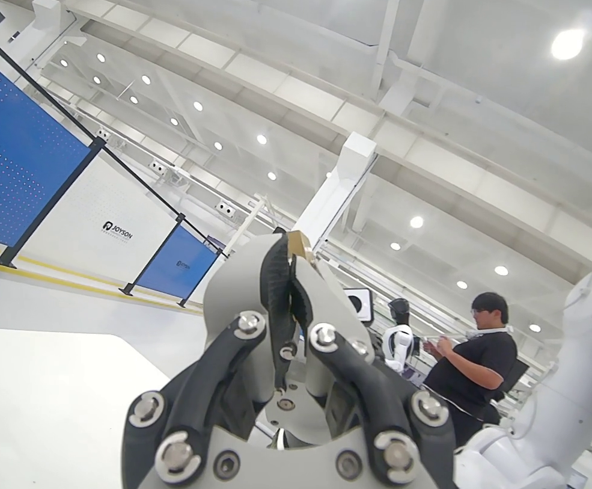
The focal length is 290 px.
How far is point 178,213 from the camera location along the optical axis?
135.90 inches

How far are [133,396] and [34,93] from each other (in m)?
2.318

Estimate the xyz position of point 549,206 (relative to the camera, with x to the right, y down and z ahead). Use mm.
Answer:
(3122, -474, 3408)

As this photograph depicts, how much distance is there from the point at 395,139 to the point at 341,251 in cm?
302.5

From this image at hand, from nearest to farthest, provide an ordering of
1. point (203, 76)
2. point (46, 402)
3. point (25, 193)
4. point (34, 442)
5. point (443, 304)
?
point (34, 442), point (46, 402), point (25, 193), point (203, 76), point (443, 304)

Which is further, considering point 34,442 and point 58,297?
point 58,297

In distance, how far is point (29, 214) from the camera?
1.992 m

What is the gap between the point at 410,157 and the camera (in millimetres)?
3744

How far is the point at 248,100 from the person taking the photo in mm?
4952

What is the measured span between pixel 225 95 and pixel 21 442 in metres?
5.552

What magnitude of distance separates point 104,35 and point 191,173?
3.110m

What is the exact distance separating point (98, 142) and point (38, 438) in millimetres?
2487

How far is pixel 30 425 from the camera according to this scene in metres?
0.292

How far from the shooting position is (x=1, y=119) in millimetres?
1582

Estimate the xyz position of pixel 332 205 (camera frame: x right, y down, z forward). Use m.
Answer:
(0.477, -0.507, 3.794)

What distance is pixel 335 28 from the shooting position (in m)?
3.424

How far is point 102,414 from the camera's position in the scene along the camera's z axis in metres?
0.389

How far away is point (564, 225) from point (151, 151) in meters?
7.405

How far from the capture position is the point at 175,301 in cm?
448.3

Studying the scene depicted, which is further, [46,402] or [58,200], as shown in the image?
[58,200]

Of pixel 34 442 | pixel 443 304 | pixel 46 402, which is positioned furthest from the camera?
pixel 443 304

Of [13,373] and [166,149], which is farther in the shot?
[166,149]

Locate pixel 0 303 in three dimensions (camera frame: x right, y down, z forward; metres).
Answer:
(-1.647, 0.322, 1.491)
